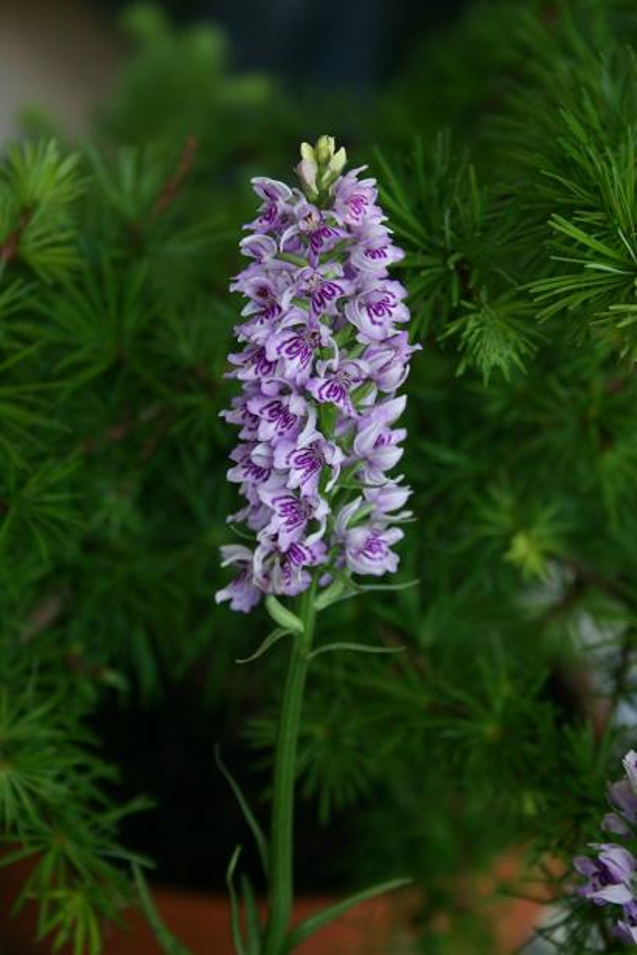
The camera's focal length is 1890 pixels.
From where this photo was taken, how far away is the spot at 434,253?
Approx. 51.3 cm
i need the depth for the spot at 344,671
Approx. 60.5 cm
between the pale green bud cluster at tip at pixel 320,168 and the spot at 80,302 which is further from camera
The spot at 80,302
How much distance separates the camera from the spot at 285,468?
Approx. 45.4 cm
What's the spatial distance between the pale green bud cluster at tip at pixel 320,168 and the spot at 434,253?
Approx. 6.3 cm
